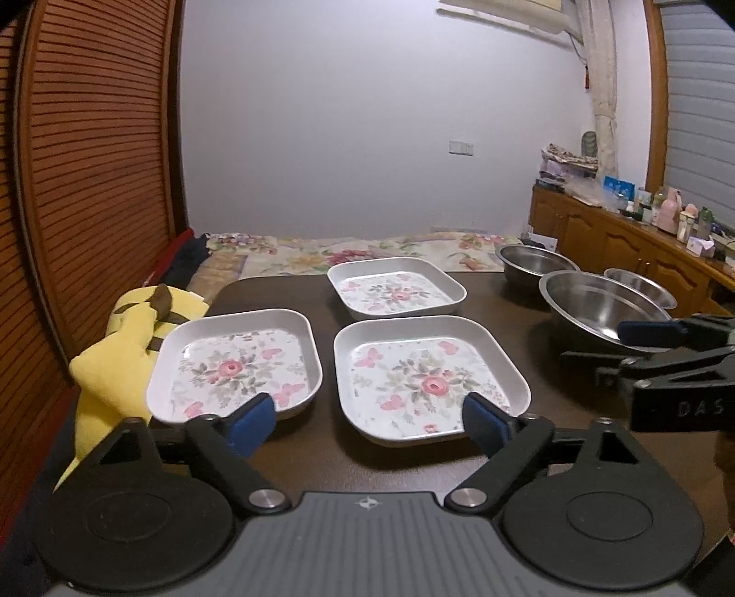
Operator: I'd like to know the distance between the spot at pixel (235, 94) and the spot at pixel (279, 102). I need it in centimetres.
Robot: Looks like 29.4 centimetres.
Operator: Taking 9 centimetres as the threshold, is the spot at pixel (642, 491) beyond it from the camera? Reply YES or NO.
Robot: NO
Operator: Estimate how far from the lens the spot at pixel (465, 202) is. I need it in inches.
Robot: Roughly 85.9 inches from the viewpoint.
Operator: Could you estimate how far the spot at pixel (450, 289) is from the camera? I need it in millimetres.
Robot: It's 434 millimetres away.
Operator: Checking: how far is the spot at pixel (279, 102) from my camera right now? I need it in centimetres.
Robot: Its depth is about 172.7 centimetres.
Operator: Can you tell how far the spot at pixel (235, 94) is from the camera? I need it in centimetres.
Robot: 165.4 centimetres, roughly.
